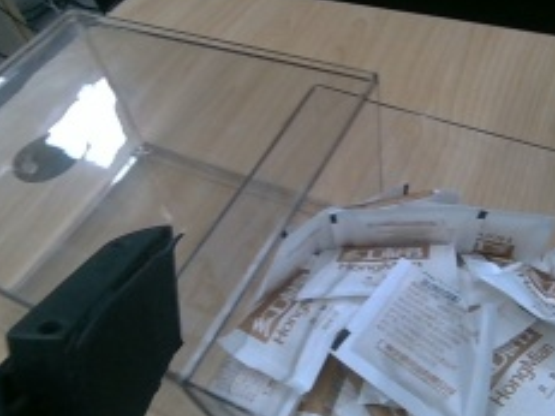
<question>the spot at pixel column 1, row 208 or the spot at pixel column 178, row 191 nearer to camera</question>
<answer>The spot at pixel column 1, row 208</answer>
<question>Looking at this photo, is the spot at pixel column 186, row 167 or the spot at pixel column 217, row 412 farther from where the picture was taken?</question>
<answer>The spot at pixel column 186, row 167</answer>
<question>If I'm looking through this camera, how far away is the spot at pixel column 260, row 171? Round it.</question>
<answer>21 centimetres</answer>
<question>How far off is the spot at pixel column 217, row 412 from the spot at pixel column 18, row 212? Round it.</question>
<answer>21 centimetres</answer>
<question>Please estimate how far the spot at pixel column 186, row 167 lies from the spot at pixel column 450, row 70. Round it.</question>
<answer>21 centimetres</answer>
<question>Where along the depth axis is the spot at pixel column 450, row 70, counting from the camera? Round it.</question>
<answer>39 centimetres</answer>
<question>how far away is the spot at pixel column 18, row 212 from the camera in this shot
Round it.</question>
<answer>32 centimetres</answer>
